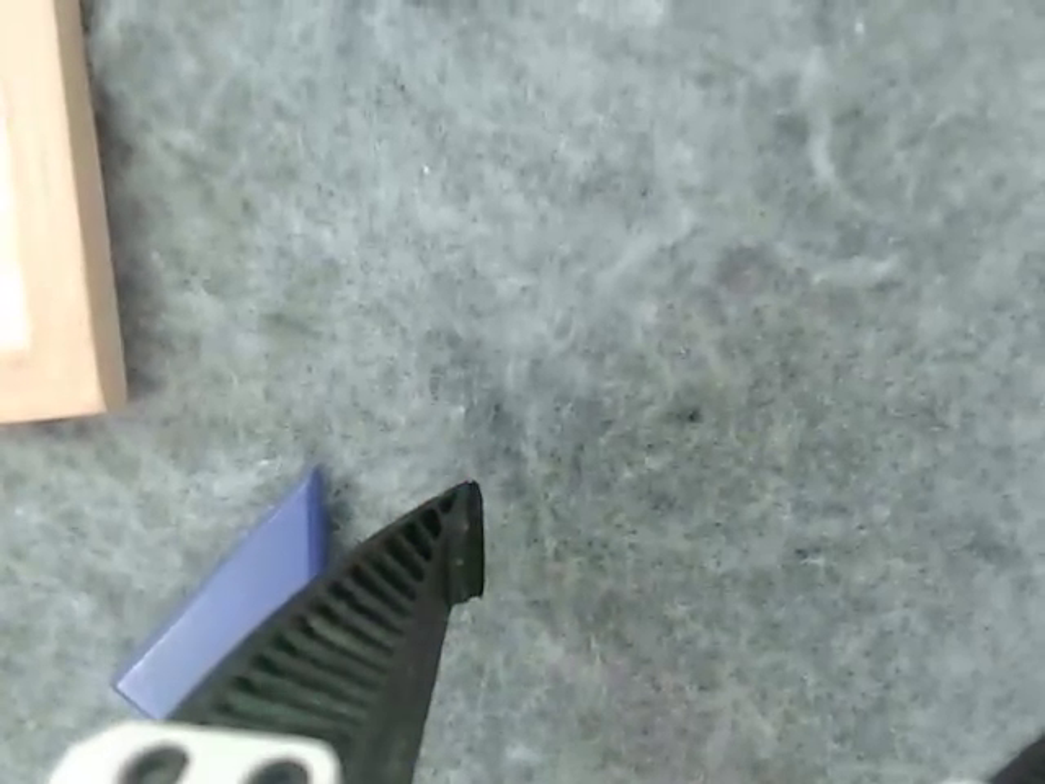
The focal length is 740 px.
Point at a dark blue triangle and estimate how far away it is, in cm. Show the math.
Location: (281, 556)
Endpoints: (135, 706), (324, 513)
Apparent span = √((324 - 135)² + (706 - 513)²) = 270 px
Actual span ≈ 4.6 cm
Distance from the camera = focal length × actual span / apparent span = 740 × 4.6 / 270 = 12.6 cm
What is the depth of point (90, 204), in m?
0.124
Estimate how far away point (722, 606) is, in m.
0.140
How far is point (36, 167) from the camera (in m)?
0.121
